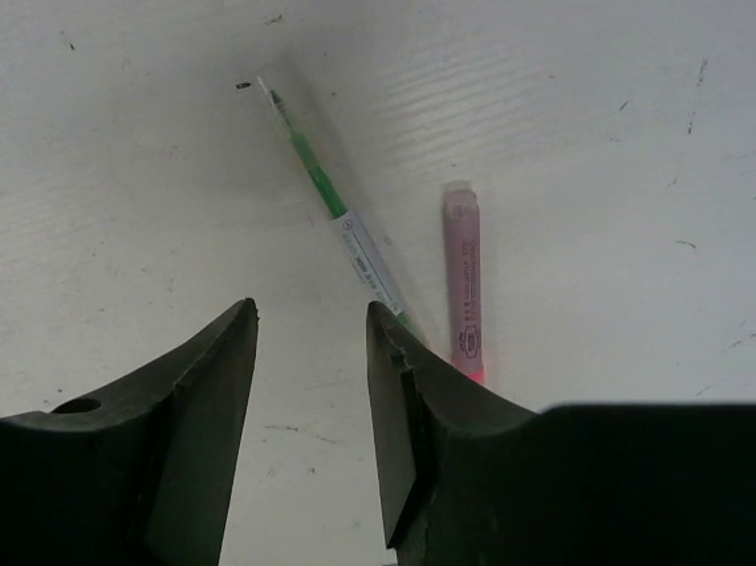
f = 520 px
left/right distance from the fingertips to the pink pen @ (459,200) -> 0.050m right
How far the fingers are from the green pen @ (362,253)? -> 0.052m
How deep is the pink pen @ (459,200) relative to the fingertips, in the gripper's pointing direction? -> 0.046m
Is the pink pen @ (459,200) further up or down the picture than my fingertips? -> up
